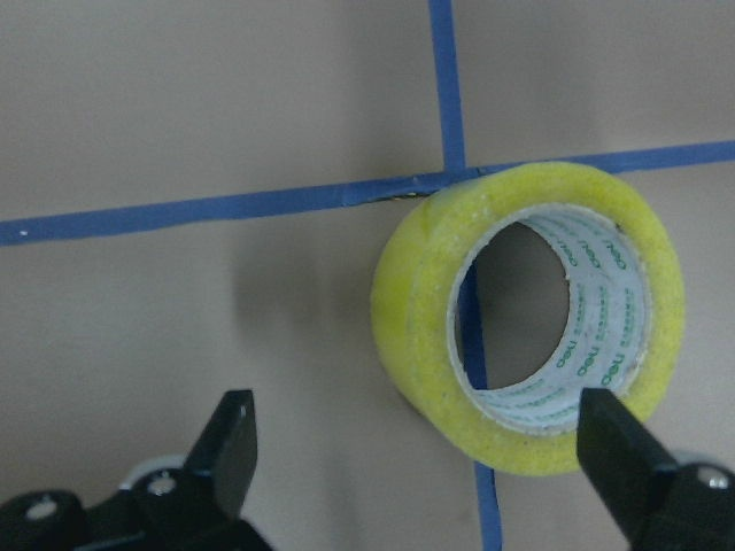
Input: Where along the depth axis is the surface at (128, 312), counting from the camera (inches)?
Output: 7.8
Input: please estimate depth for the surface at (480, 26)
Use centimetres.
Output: 22.9
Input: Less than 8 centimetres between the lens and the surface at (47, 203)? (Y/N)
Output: N.
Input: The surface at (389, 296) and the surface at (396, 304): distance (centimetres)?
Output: 0.9
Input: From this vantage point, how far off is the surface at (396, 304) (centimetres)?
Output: 18.0
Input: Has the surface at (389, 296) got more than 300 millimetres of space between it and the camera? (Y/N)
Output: N.
